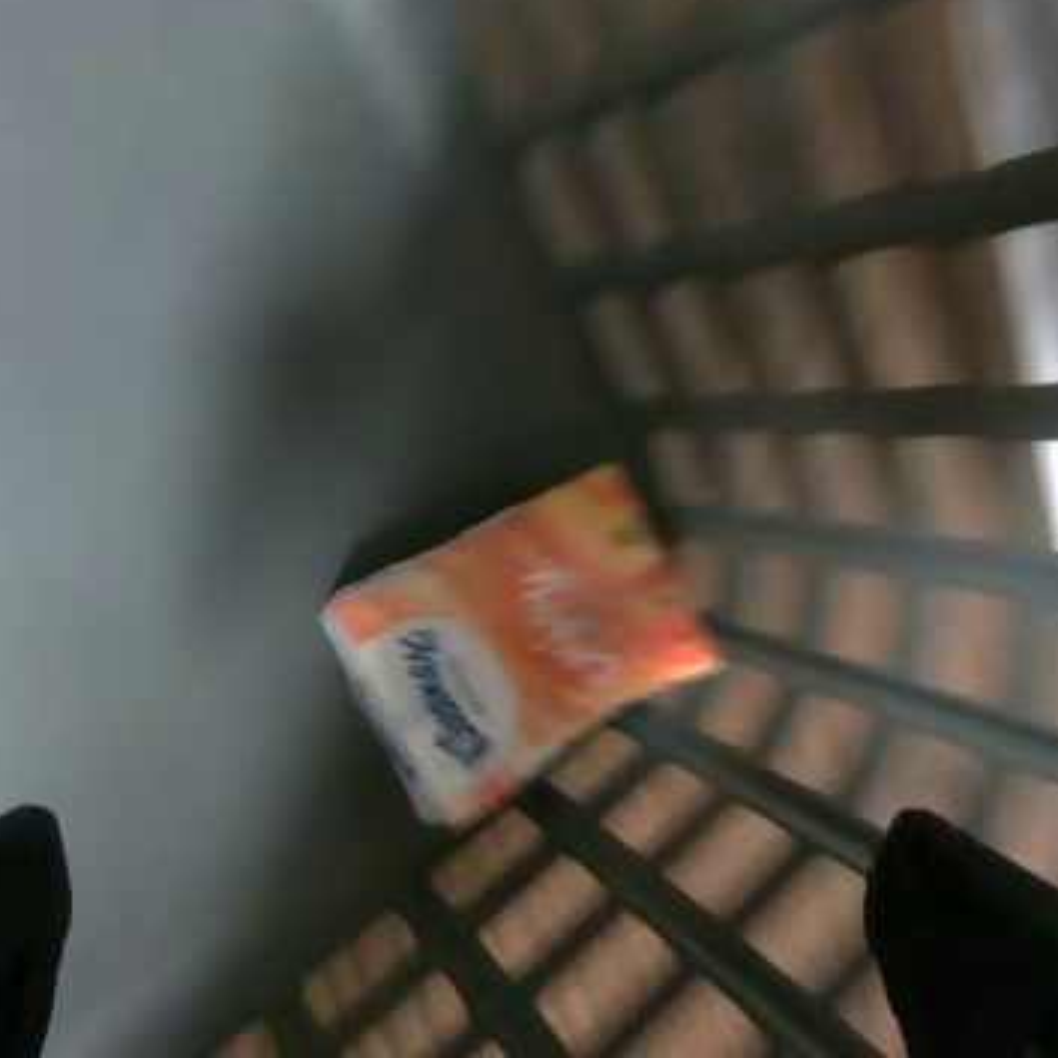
the packet measured width: 5 centimetres
the packet major axis length: 7 centimetres
the packet depth value: 20 centimetres
